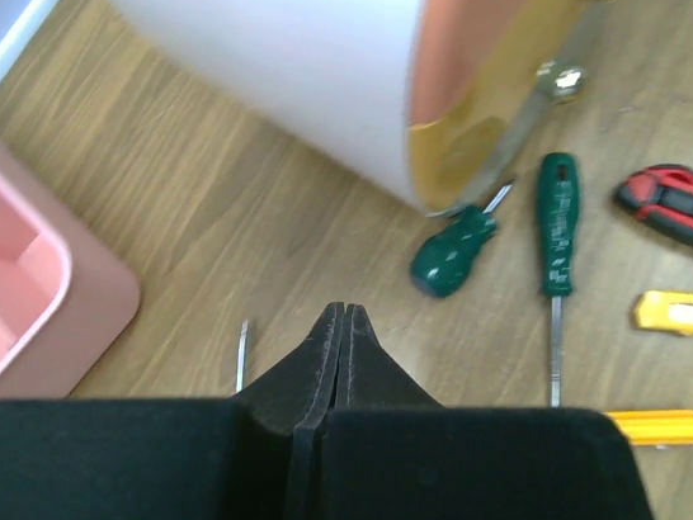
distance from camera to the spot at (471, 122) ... 17.8cm
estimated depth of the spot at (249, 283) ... 33.8cm
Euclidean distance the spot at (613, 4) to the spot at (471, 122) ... 23.9cm
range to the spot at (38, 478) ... 3.2cm
